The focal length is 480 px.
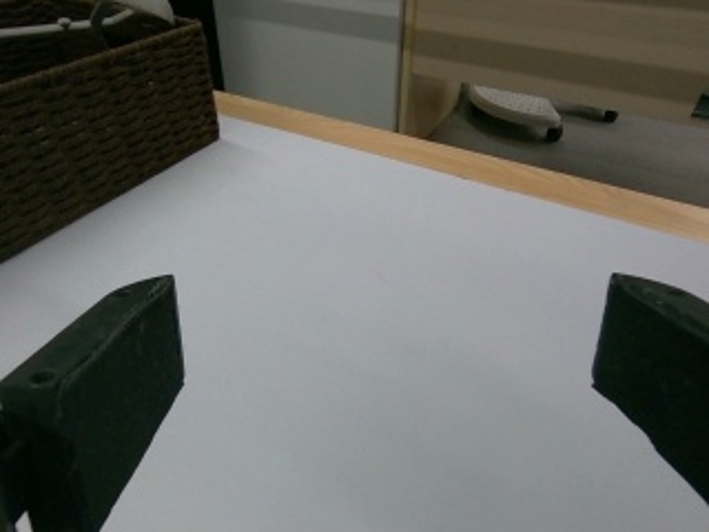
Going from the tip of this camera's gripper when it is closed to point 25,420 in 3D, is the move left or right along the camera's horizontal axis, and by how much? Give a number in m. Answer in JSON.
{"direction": "left", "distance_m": 0.048}

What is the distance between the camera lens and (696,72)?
1166 mm

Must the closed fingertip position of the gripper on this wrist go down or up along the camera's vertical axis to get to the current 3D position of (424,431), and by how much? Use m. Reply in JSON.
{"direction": "down", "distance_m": 0.082}

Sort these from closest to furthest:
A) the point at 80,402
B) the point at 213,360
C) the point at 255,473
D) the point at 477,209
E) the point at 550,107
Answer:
1. the point at 80,402
2. the point at 255,473
3. the point at 213,360
4. the point at 477,209
5. the point at 550,107

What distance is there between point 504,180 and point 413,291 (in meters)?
0.218

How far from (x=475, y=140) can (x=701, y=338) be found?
1.889 metres

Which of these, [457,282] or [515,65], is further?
[515,65]

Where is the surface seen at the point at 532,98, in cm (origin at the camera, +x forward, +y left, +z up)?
(186.2, -68.5, 64.4)

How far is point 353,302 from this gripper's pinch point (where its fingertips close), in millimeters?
220

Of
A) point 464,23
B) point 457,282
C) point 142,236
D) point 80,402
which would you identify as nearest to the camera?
point 80,402

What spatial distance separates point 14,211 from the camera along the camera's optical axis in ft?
1.162

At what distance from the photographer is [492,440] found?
0.254m

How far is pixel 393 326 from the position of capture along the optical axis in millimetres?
315

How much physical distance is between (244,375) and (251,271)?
9.5cm

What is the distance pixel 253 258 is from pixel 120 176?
0.530ft

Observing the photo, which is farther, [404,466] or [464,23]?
[464,23]

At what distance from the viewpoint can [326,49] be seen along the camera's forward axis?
62.42 inches

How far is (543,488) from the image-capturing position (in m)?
0.234

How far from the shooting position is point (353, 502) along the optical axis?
0.229 metres

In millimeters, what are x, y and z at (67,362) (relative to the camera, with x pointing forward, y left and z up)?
(63, 38, -13)

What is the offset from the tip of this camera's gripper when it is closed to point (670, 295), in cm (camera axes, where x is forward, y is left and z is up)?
(-3.0, -4.7, 0.1)

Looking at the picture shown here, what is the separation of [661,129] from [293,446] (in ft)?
7.113

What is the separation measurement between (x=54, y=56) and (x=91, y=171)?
0.953 feet

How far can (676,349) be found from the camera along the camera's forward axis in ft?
0.252

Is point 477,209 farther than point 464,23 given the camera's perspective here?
No

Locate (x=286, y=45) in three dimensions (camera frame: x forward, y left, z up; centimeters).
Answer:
(165.4, 23.5, 76.2)

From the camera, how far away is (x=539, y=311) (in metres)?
0.326
